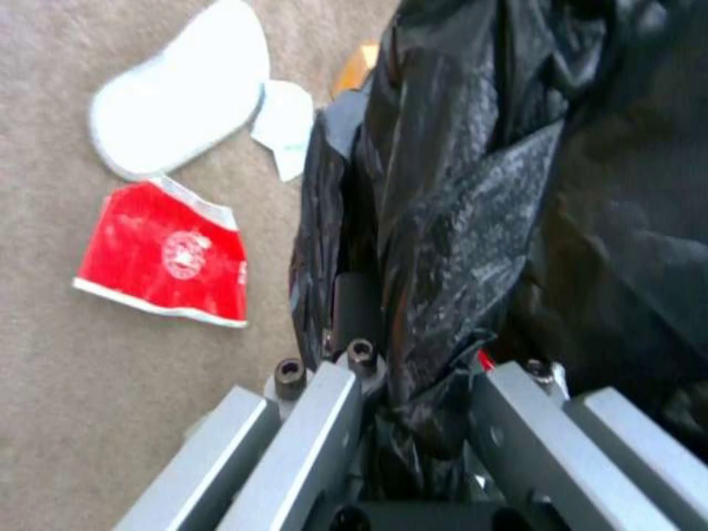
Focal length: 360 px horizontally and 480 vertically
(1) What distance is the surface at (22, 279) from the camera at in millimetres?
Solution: 320 millimeters
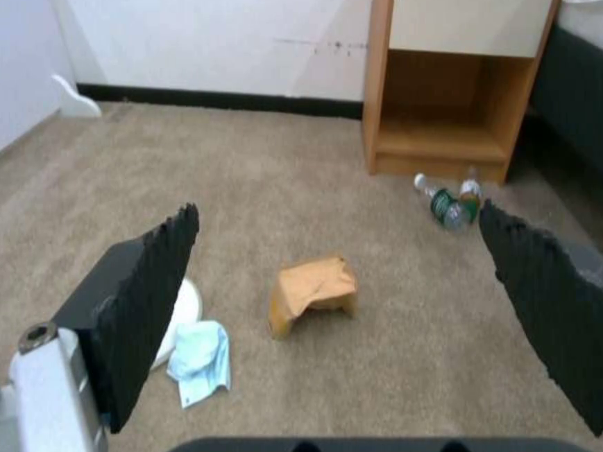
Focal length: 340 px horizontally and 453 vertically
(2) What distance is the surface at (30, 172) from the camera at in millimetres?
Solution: 957 millimeters
